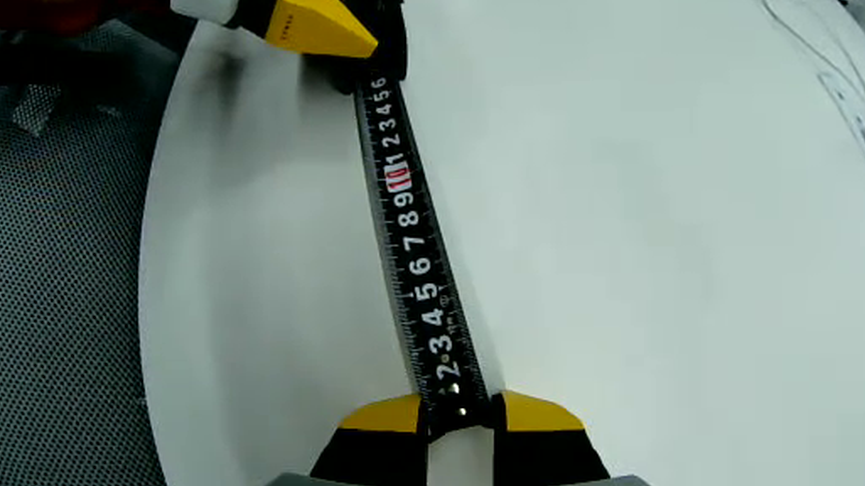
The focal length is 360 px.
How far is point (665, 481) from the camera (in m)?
0.103
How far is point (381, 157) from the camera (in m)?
0.145
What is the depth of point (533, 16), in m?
0.200
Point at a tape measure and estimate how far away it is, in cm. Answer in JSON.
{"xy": [430, 319], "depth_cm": 11.6}
